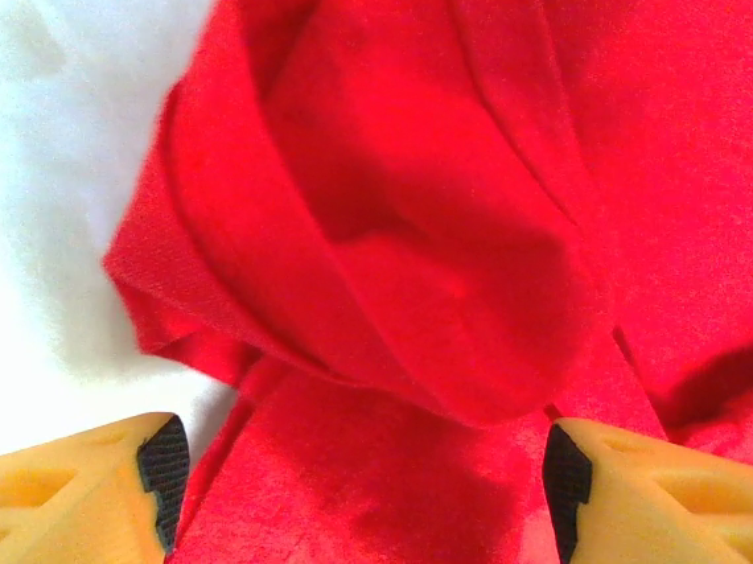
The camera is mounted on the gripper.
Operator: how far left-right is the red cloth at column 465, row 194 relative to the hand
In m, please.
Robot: Right: 0.018m.
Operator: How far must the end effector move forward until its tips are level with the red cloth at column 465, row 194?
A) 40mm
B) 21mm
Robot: B) 21mm
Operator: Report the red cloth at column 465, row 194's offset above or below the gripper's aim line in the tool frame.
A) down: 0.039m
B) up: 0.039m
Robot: B) up: 0.039m
